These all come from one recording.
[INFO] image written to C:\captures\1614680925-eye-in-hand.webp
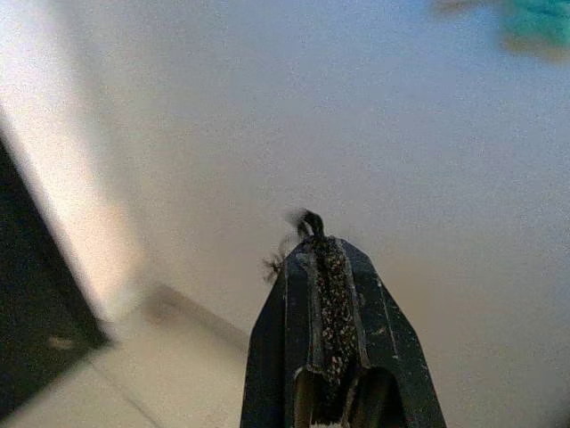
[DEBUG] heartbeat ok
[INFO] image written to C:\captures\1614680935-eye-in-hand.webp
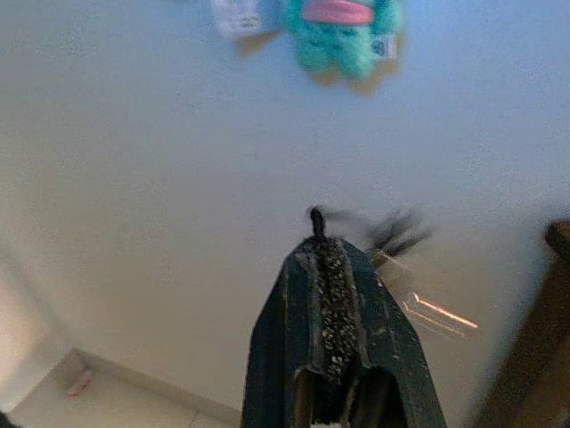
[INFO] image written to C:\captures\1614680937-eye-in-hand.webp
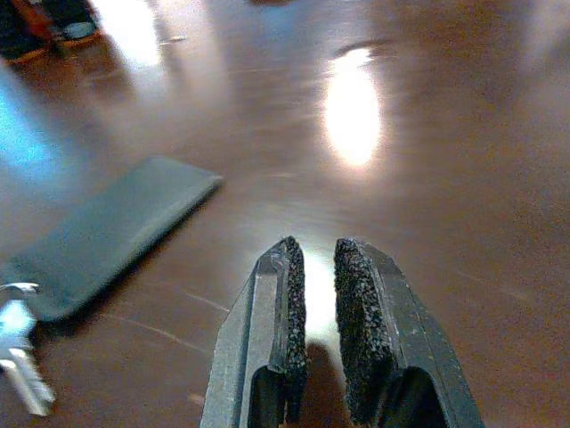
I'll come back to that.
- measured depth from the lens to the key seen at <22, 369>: 13.2 cm
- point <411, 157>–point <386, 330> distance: 12.5 cm
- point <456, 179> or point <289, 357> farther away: point <456, 179>
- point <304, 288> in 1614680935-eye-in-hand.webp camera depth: 8.2 cm
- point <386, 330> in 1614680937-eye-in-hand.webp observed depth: 7.0 cm
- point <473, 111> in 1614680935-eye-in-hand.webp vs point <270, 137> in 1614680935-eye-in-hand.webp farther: point <270, 137> in 1614680935-eye-in-hand.webp
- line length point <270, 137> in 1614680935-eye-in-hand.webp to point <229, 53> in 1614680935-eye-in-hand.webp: 8.1 cm
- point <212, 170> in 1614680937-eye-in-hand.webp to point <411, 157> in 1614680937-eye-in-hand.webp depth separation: 2.8 cm
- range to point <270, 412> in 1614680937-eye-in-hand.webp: 6.5 cm
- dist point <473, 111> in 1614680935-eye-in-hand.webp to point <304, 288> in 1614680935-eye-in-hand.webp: 24.6 cm
